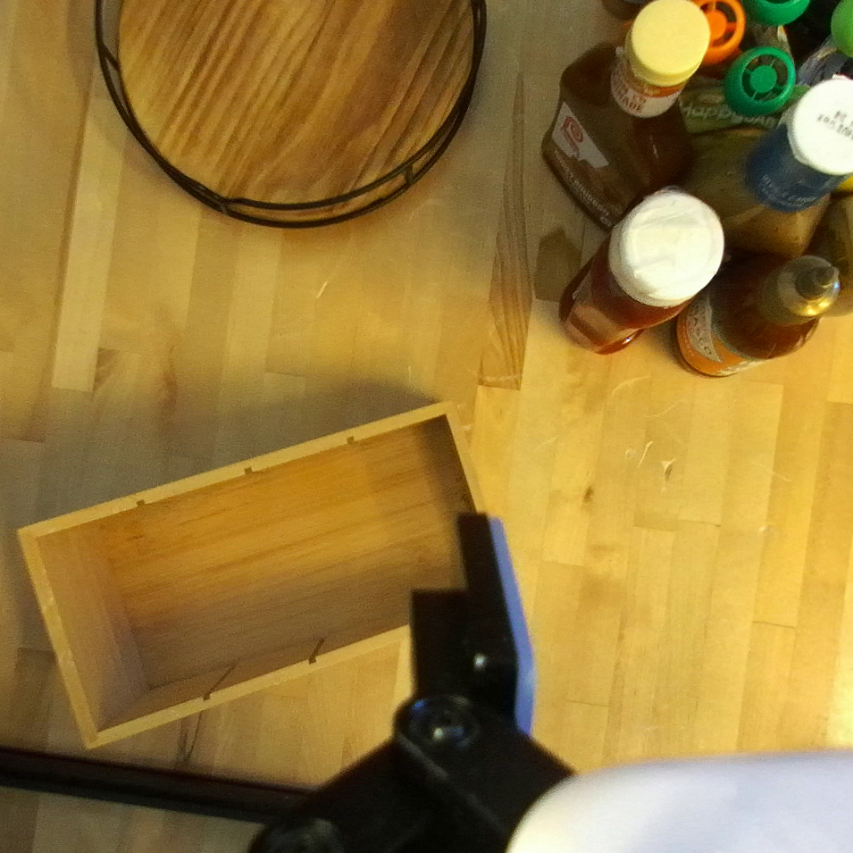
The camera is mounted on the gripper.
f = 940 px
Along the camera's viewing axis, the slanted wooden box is 61.4 cm out.
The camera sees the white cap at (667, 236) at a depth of 46.5 cm.
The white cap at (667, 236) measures 5.8 cm across.
